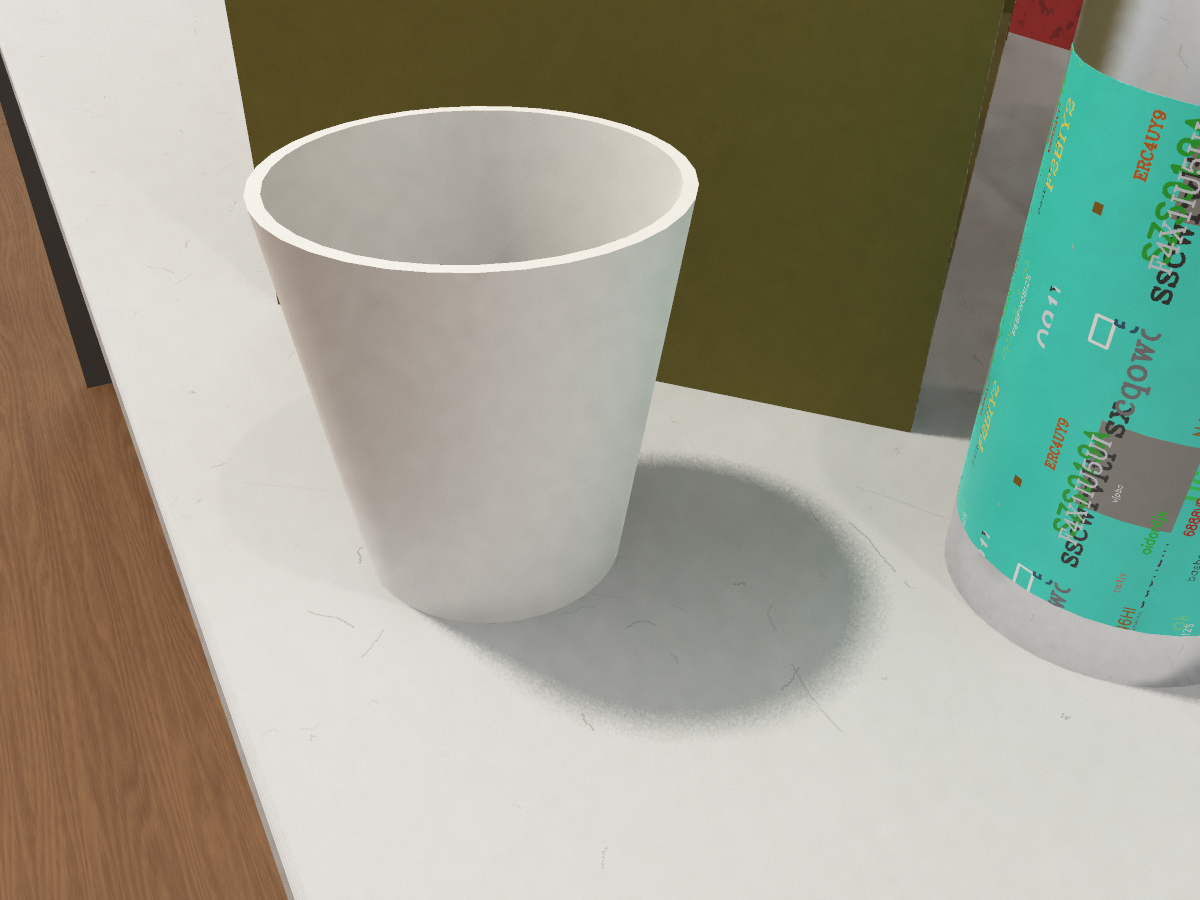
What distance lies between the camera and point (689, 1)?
0.852 feet

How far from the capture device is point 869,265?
0.280 m

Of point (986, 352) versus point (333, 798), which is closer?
point (333, 798)

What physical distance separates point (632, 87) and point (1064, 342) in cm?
13.2

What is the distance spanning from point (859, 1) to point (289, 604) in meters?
0.189

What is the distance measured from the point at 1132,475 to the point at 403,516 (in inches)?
5.53

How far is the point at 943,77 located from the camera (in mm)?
249

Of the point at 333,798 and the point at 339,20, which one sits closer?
the point at 333,798

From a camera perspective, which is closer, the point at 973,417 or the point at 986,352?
the point at 973,417

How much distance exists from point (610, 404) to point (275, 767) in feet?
0.310

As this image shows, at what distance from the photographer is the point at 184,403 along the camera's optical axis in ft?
1.014

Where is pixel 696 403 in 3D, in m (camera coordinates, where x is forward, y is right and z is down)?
(0.313, 0.028, -0.014)

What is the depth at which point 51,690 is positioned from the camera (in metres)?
1.215

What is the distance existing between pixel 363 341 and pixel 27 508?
1.500 meters

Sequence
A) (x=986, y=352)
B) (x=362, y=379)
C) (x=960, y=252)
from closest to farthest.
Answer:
(x=362, y=379)
(x=986, y=352)
(x=960, y=252)

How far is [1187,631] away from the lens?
0.705 ft

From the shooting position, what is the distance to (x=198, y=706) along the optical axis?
119.8cm

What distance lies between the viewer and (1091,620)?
0.219 meters

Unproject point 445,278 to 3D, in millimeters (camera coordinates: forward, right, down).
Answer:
(175, -25, -28)

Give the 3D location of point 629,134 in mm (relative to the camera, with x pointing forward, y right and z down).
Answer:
(232, 6, -68)

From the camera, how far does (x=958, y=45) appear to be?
0.801ft

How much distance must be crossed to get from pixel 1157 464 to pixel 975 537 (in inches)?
1.90

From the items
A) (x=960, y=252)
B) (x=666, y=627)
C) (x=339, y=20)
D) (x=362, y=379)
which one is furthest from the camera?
(x=960, y=252)
